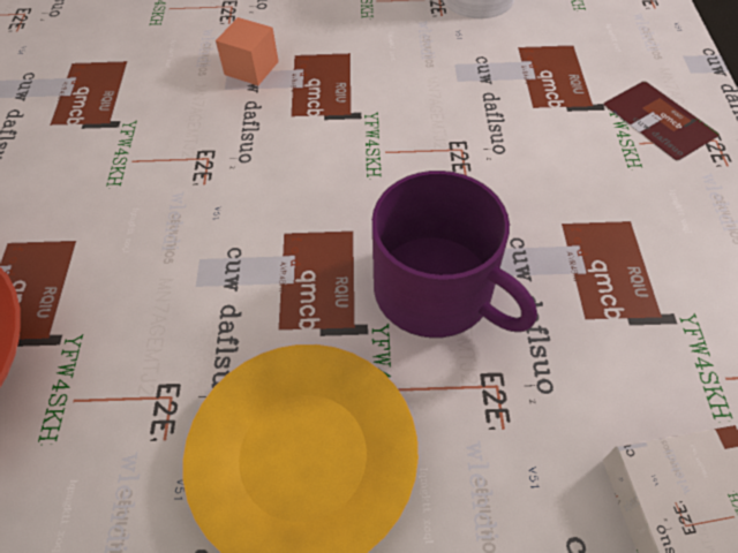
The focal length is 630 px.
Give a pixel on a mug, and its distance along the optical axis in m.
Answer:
(443, 242), 0.476 m

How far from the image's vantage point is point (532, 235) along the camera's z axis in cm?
48.2

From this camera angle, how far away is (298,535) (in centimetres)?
35.9

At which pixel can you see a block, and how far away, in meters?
(247, 51), 0.554 meters

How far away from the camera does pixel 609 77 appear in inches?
22.82

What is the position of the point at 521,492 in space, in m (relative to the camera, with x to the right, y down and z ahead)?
(0.092, 0.130, 0.378)

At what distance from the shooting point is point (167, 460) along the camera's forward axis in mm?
393

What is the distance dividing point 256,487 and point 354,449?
0.208 feet

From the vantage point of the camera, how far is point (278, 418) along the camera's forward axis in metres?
0.402

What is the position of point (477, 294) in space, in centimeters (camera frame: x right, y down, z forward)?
(7.0, 1.1, 40.1)

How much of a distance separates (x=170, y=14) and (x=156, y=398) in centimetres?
42.6

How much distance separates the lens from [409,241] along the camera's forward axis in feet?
1.565

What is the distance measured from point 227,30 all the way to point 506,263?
33.1 centimetres

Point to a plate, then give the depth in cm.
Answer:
(300, 454), 38.9 cm

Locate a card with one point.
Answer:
[661, 120]

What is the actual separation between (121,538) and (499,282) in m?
0.271

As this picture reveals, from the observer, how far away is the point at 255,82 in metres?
0.582

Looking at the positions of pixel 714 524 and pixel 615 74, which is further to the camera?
pixel 615 74

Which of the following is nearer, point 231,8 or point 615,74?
point 615,74

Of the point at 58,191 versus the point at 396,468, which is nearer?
the point at 396,468

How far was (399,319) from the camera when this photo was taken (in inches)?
16.96
